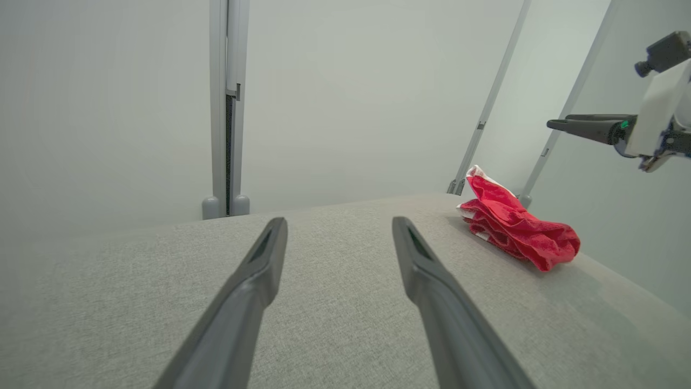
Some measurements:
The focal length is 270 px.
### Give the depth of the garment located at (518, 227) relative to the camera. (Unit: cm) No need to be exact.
35

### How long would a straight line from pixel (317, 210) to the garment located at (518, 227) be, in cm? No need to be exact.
28

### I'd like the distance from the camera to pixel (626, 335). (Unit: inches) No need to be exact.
11

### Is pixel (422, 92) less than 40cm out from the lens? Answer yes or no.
No

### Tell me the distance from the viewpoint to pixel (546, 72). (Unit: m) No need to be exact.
1.04

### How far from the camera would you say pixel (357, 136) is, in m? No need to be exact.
0.79

